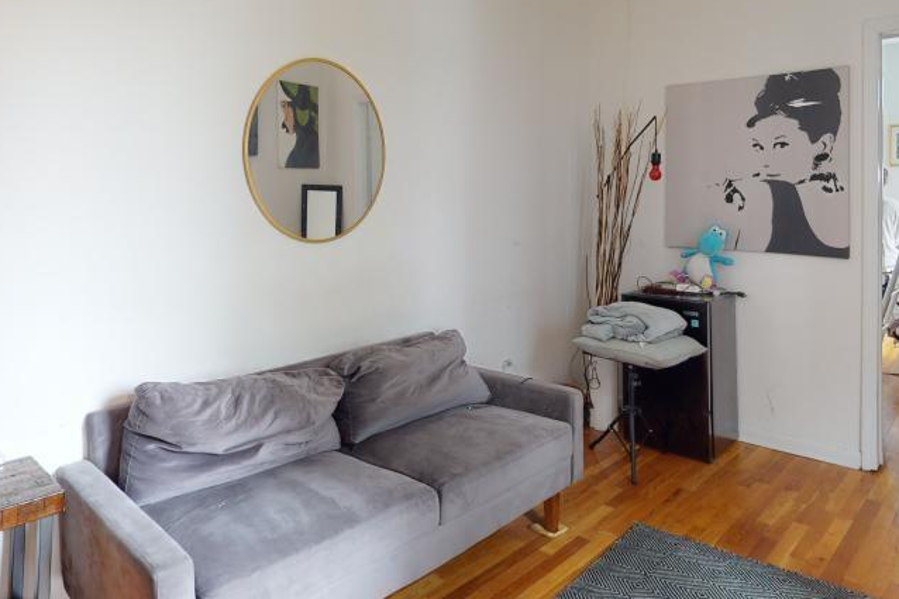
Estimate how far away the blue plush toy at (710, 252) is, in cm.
371.9
